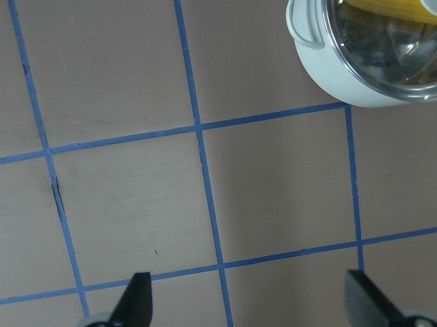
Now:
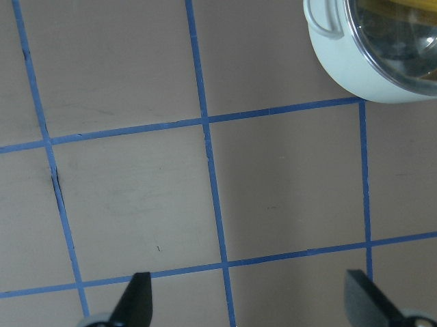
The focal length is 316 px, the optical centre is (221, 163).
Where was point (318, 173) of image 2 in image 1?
[308, 175]
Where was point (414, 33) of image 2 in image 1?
[394, 40]
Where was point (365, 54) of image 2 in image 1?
[345, 63]
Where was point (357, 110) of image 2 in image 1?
[343, 114]
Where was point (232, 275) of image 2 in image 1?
[228, 276]
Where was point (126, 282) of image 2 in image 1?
[126, 285]
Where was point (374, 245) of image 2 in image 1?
[365, 244]
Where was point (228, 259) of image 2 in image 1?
[224, 261]
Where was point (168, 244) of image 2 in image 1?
[166, 247]
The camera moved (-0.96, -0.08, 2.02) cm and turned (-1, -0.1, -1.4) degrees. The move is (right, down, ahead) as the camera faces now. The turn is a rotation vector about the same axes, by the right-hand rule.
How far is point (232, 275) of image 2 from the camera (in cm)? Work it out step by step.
Match in image 1: (228, 276)
Lens distortion: small
With the camera's turn undone = (228, 276) rotated by (1, 0.1, 1.4) degrees = (226, 270)
Disparity in x = 226 - 232 = -6 px, too small to triangulate
Estimated depth ≈ 52.2 cm
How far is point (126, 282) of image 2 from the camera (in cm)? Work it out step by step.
Match in image 1: (126, 285)
Lens distortion: small
With the camera's turn undone = (126, 285) rotated by (1, 0.1, 1.4) degrees = (124, 276)
Disparity in y = 276 - 282 = -6 px, too small to triangulate
Estimated depth ≈ 51.8 cm
